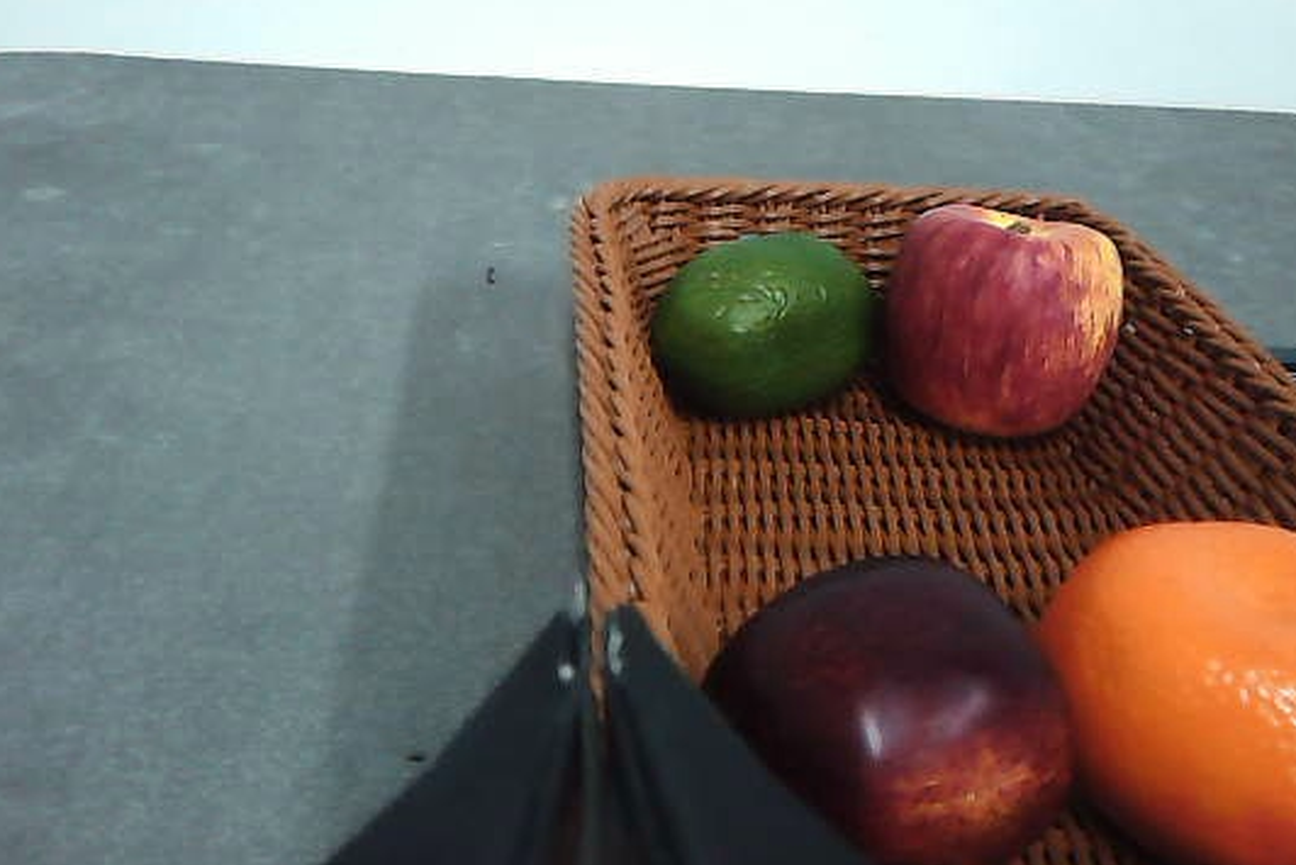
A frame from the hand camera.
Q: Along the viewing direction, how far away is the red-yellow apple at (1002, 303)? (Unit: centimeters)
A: 32.8 centimeters
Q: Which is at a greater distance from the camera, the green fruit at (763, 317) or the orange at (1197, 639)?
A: the green fruit
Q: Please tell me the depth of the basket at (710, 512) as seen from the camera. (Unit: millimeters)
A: 324 millimeters
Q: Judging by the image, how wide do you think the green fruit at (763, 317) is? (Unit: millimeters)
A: 71 millimeters
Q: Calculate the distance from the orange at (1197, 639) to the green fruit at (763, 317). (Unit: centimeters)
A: 15.6 centimeters
